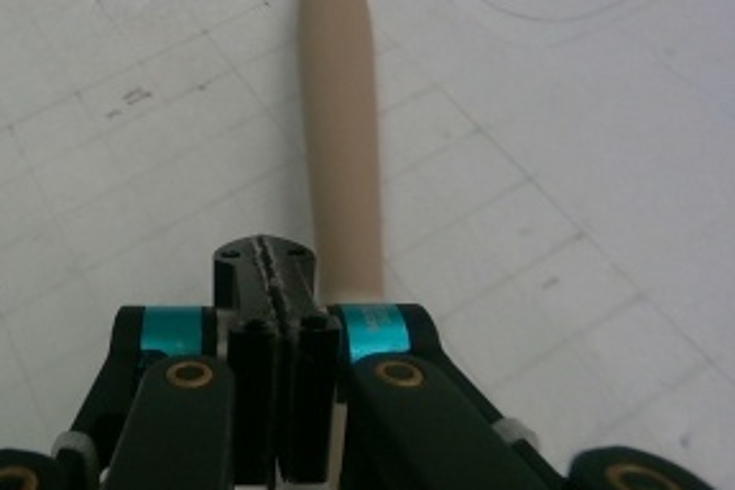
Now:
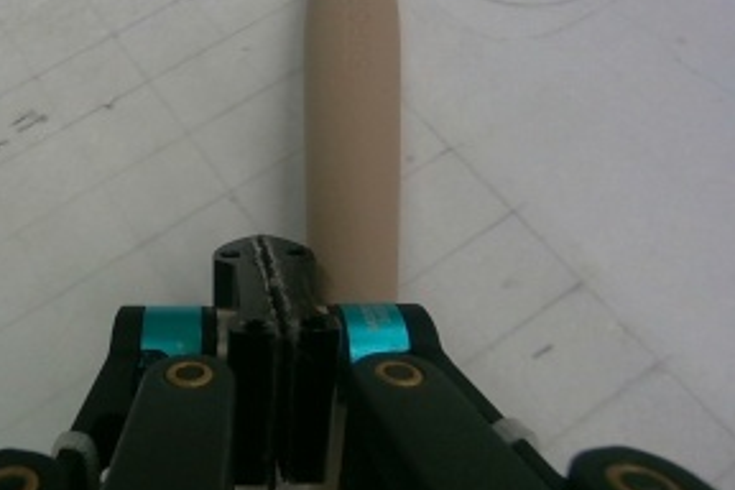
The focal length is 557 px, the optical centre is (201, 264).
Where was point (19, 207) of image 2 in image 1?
[130, 163]
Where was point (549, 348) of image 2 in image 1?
[555, 280]
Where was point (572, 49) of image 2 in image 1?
[581, 56]
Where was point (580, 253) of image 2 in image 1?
[582, 211]
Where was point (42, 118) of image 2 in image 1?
[147, 95]
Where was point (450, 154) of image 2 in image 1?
[479, 133]
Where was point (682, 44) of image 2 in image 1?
[671, 54]
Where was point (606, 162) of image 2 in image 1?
[605, 143]
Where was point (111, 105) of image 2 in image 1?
[203, 87]
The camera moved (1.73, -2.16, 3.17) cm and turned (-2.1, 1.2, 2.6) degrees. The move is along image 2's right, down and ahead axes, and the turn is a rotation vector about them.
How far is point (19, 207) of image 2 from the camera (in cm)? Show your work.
Match in image 1: (130, 163)
Lens distortion: small
Without the rotation = (130, 163) rotated by (2.1, -1.2, -2.6) degrees = (113, 145)
Shift in x = 113 - 19 = 94 px
Pixels from centre = 113 - 201 = -88 px
Depth = (focal length × move right - pixels from centre × move ahead) / shift = (557 × 1.73 - (-88) × 3.17) / 94 = (963.61 - (-278.96)) / 94 = 1242.57 / 94 = 13.2 cm
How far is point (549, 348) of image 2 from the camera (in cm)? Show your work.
Match in image 1: (555, 280)
Lens distortion: small
Without the rotation = (555, 280) rotated by (2.1, -1.2, -2.6) degrees = (539, 244)
Shift in y = 244 - 348 = -104 px
Pixels from centre = 244 - 264 = -20 px
Depth = (focal length × move down - pixels from centre × move ahead) / shift = (557 × (-2.16) - (-20) × 3.17) / (-104) = (-1203.12 - (-63.4)) / (-104) = -1139.72 / (-104) = 11.0 cm
